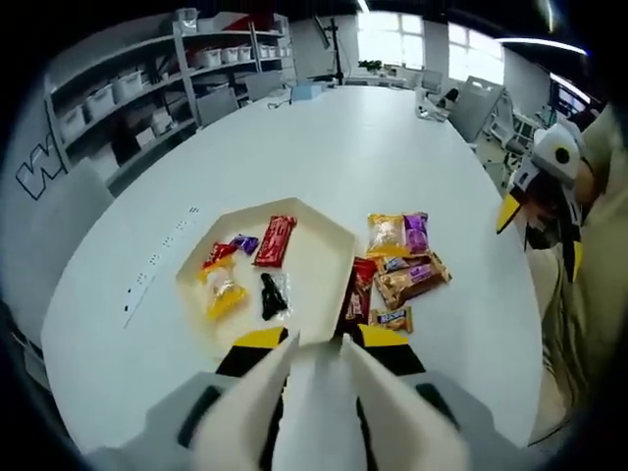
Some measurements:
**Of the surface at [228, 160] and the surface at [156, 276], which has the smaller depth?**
the surface at [156, 276]

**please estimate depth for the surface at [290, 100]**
911mm

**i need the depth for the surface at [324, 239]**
252mm

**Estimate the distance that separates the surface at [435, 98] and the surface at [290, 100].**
4409mm

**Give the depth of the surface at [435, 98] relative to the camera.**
3355mm

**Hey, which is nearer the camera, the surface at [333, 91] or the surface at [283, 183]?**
the surface at [283, 183]

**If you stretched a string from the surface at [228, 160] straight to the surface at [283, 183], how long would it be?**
230mm

